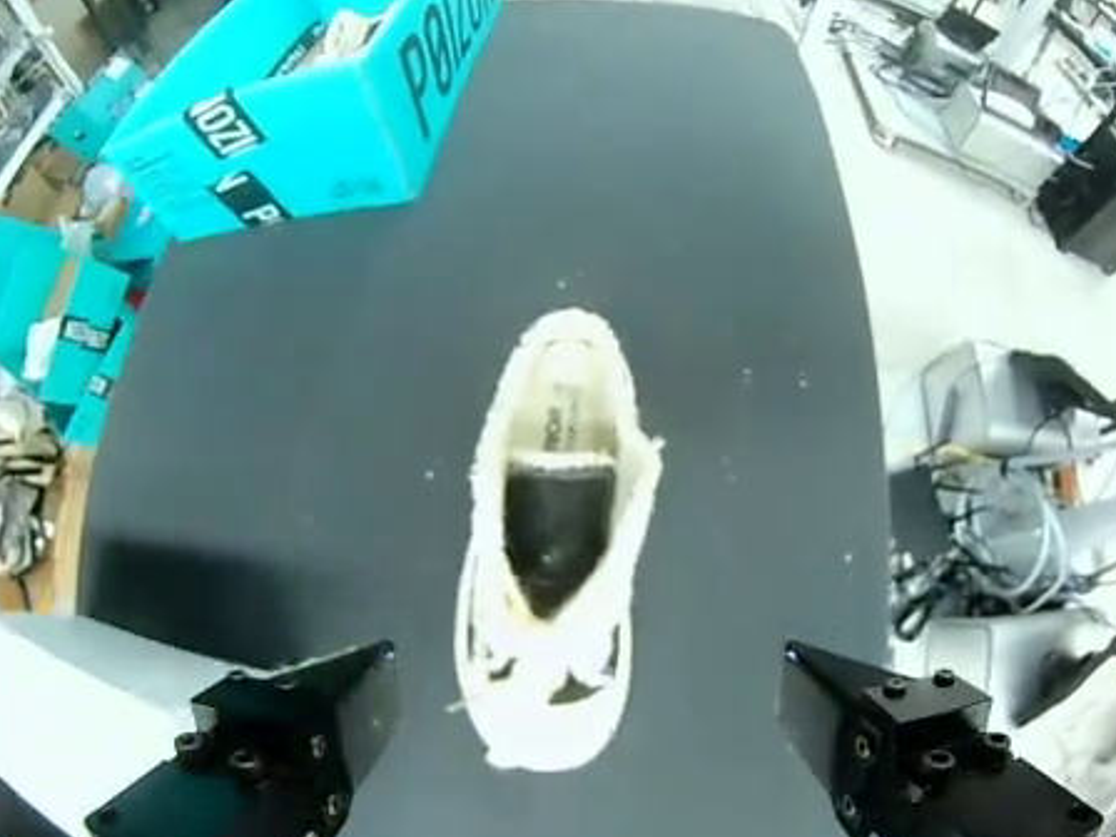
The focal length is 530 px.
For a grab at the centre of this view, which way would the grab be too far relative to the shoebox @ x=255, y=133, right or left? right
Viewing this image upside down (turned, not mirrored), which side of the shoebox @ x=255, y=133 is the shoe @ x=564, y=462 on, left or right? left
